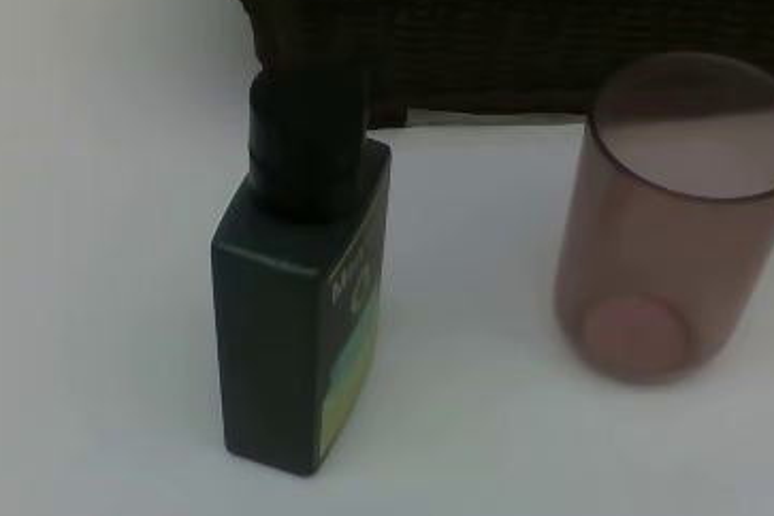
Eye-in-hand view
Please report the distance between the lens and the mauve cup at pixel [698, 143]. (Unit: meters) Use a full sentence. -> The mauve cup at pixel [698, 143] appears at a camera distance of 0.41m.
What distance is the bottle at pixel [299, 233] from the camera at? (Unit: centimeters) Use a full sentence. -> Measured from the camera, the bottle at pixel [299, 233] is 35cm away.
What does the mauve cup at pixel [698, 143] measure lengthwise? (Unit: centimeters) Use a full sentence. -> Physically, the mauve cup at pixel [698, 143] is about 11cm in length.
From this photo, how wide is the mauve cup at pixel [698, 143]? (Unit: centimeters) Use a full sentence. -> Side to side, the width of the mauve cup at pixel [698, 143] is about 6cm.
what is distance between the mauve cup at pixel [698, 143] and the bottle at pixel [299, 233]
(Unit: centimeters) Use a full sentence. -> As the crow flies, the mauve cup at pixel [698, 143] to the bottle at pixel [299, 233] is 15cm.
